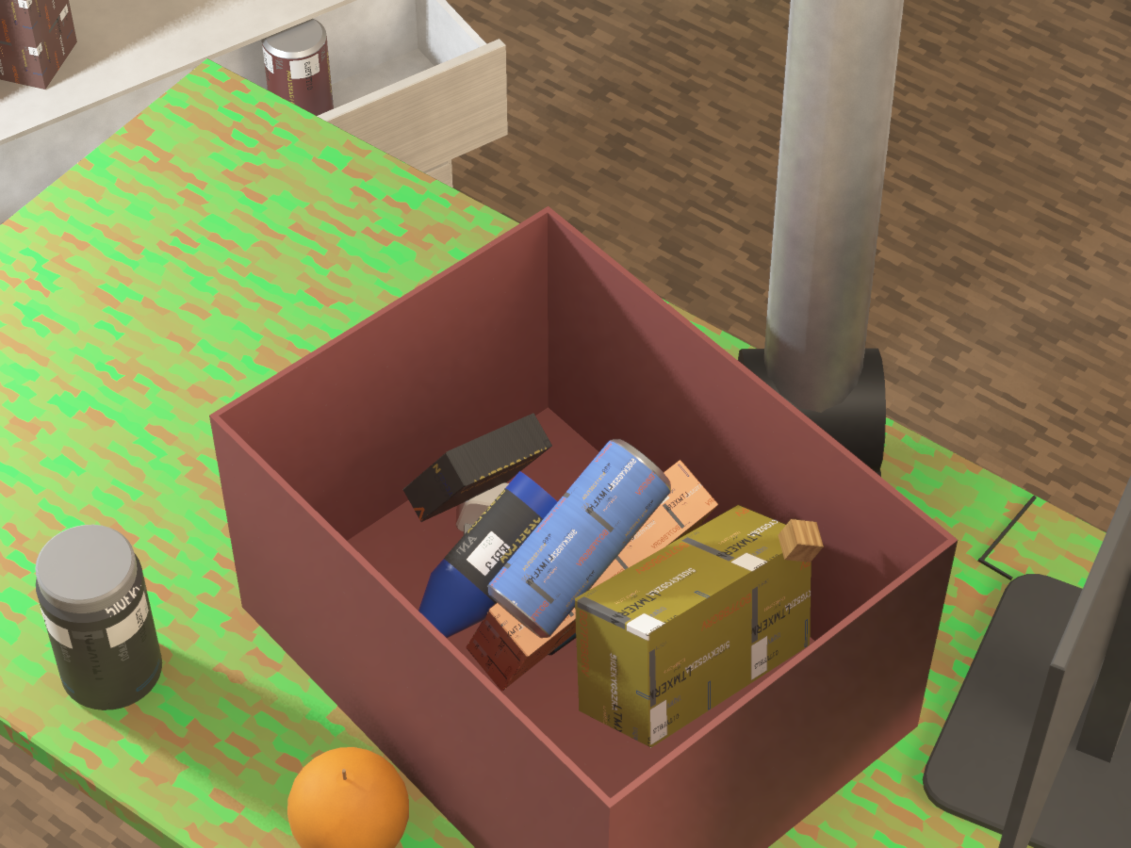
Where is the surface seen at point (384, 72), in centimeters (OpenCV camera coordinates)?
(-19.5, -37.8, 256.1)

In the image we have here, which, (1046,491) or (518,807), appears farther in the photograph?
(1046,491)

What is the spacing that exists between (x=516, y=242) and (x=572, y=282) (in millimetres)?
56

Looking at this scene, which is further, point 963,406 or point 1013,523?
point 963,406

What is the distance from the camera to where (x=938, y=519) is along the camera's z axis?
1815 mm

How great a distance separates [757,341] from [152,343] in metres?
1.260

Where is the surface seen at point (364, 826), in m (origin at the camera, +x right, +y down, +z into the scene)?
(-0.133, 0.265, 1.570)

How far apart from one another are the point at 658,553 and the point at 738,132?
177.3 cm

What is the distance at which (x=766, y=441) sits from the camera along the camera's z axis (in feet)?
5.387

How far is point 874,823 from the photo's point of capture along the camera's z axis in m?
1.645

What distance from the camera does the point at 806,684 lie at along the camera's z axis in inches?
58.94

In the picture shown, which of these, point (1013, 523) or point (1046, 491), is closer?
point (1013, 523)

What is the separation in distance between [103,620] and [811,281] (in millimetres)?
533

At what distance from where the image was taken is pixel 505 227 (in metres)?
2.013

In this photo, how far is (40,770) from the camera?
8.640 feet

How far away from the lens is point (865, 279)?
164.0 centimetres

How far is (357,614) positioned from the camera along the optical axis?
5.145 feet
